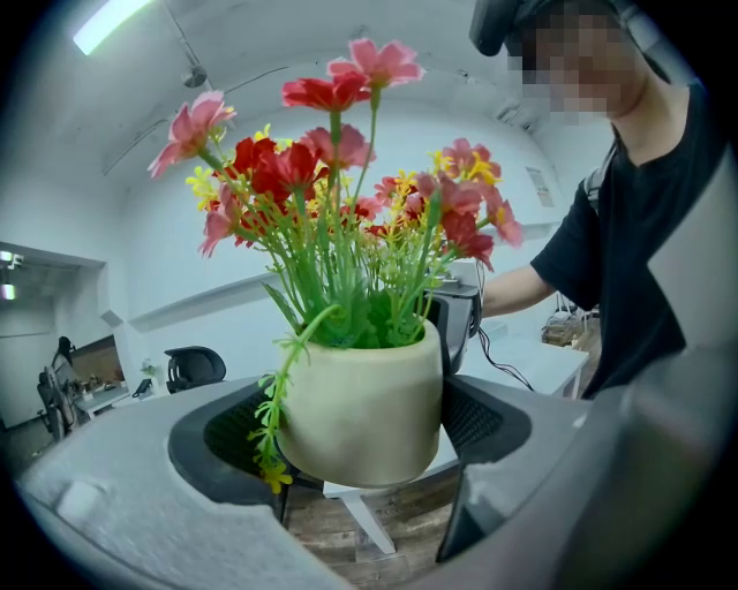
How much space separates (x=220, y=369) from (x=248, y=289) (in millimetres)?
847

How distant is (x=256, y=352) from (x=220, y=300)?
53.0 cm

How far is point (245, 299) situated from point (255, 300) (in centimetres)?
9.6

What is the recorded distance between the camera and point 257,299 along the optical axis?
1.24 metres

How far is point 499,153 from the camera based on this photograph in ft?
4.54

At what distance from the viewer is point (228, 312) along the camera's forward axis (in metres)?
1.21

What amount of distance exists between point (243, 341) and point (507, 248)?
8.514 feet

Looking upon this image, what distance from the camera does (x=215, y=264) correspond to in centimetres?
107.2

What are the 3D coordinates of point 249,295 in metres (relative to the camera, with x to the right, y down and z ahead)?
(-0.913, 0.035, 1.236)

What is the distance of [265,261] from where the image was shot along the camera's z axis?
1.11m

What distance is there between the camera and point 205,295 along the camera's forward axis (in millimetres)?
1187

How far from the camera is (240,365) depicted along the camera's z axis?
47.43 inches

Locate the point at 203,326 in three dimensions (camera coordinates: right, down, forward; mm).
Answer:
(-1406, 310, 1182)

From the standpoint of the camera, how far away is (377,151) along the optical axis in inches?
48.01

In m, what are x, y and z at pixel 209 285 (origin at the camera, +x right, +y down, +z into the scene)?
(-1.180, -0.046, 1.063)

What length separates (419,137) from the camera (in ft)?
4.17
